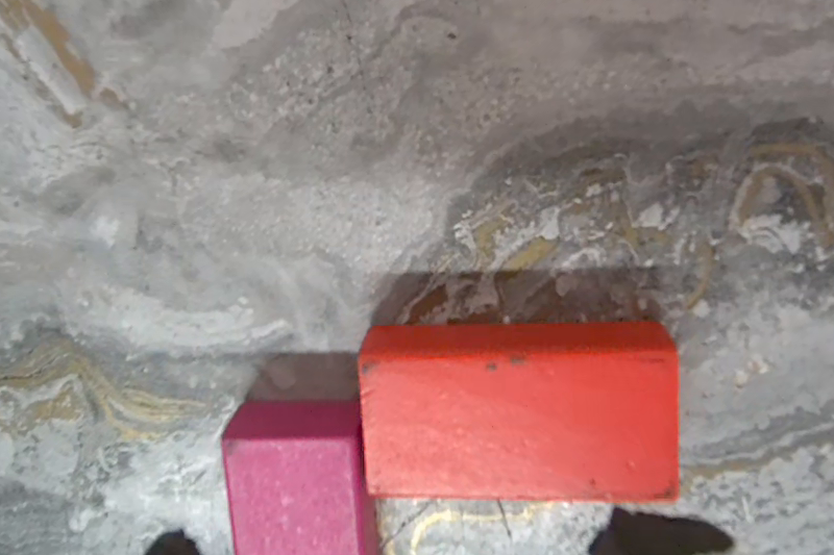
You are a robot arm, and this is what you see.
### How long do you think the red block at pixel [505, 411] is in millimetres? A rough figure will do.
59

